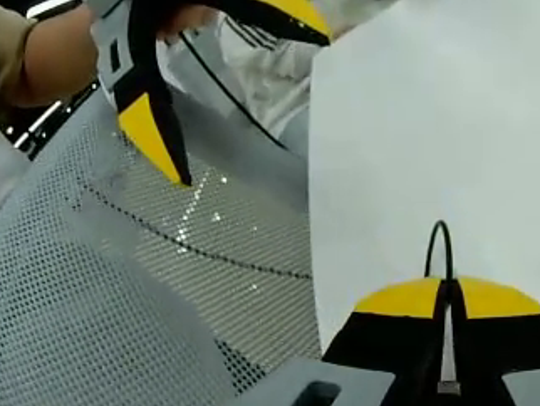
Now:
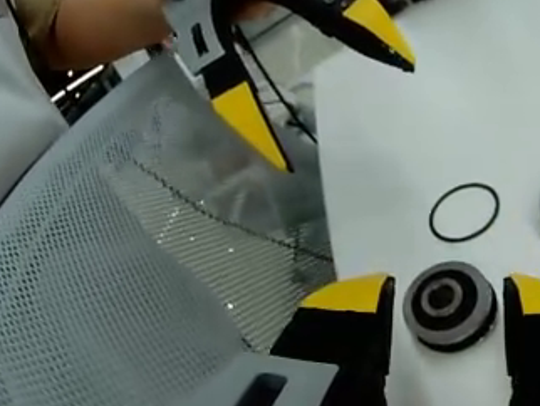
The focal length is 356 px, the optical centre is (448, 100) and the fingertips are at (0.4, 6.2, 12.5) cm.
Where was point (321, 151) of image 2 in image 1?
[310, 161]
